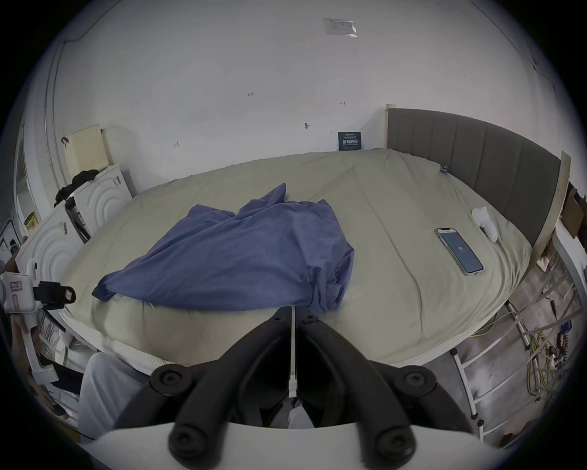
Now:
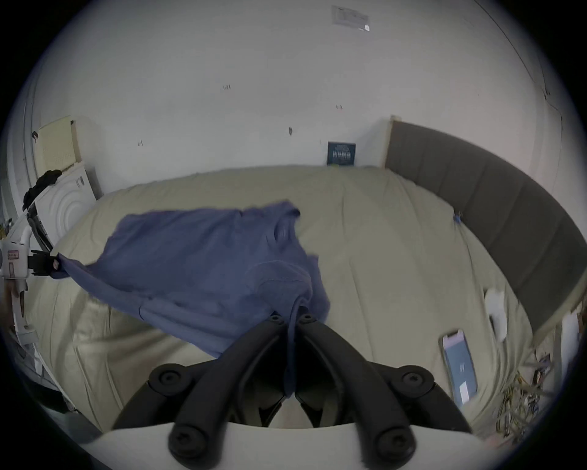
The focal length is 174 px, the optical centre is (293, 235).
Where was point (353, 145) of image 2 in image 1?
[358, 133]
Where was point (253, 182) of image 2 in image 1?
[283, 164]
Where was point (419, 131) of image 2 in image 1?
[408, 112]
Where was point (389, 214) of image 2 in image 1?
[388, 171]
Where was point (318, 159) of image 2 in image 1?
[331, 146]
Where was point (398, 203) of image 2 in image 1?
[395, 165]
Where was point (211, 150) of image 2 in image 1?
[242, 146]
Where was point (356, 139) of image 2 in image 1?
[360, 128]
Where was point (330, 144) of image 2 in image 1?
[340, 134]
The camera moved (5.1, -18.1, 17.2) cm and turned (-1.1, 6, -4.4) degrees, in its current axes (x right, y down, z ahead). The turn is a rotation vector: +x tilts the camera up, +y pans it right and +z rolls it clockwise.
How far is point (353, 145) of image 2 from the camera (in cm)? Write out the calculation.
Same point in image 1: (358, 133)
Lens distortion: too large to triangulate
Estimated depth ≈ 91.3 cm
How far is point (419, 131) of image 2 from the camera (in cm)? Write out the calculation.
Same point in image 1: (408, 112)
Lens distortion: too large to triangulate
Estimated depth ≈ 55.6 cm
